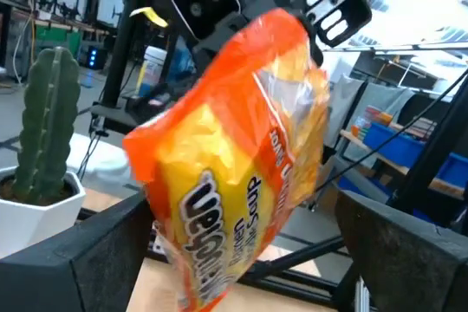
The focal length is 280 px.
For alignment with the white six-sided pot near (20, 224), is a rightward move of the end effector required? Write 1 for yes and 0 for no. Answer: 0
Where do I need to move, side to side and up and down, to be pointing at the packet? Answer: Left by 0.9 cm, up by 2.9 cm
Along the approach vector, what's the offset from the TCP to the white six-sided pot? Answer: About 24.4 cm
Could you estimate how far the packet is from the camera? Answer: About 8.0 cm
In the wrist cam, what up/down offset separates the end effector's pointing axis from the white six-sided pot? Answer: Down by 16.9 cm
